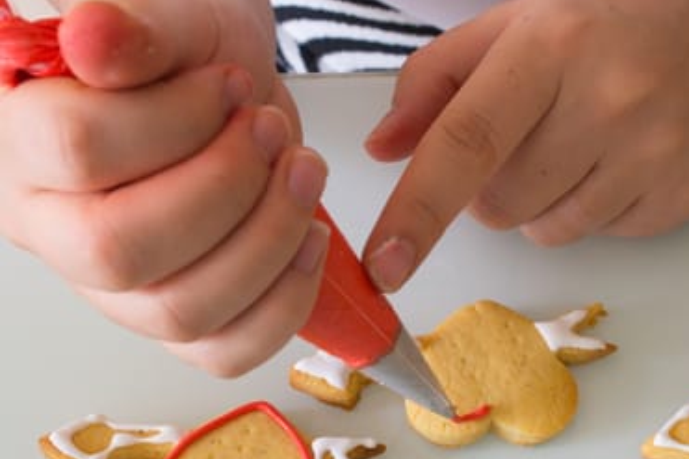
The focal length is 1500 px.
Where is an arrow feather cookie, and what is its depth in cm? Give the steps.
Position in the image: (483, 372)
Edge pixels: (298, 387), (613, 350)
Apparent span = sqrt((613 - 298)^2 + (387 - 350)^2) = 317 px
True span ≈ 10.0 cm
Depth = focal length * true span / apparent span = 1500 * 10.0 / 317 = 47.3 cm
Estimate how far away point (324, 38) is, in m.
0.58
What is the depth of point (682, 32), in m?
0.49
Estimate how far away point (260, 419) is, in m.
0.46
